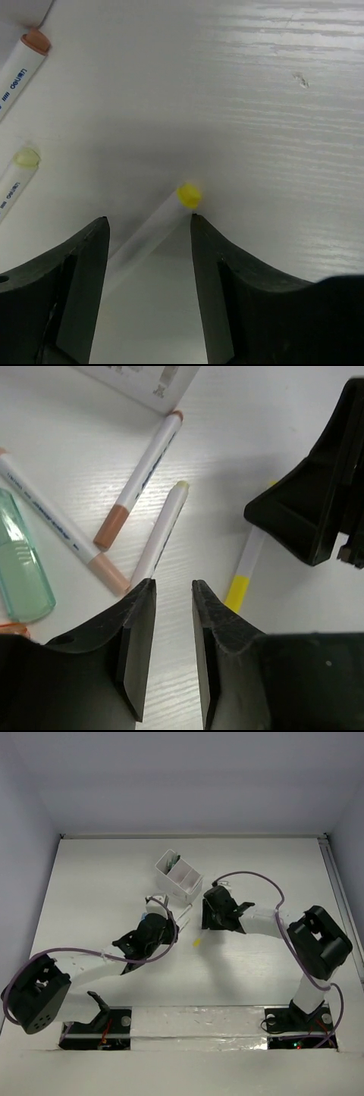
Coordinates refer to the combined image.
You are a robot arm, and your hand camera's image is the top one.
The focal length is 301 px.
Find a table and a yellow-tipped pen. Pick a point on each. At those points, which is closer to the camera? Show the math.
Table: at (295, 91), depth ≈ 12.7 cm
Yellow-tipped pen: at (181, 201), depth ≈ 15.0 cm
Comparison: 12.7 < 15.0
Answer: table
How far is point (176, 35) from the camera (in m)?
0.131
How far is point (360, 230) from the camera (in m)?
0.136
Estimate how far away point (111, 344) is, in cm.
18.4
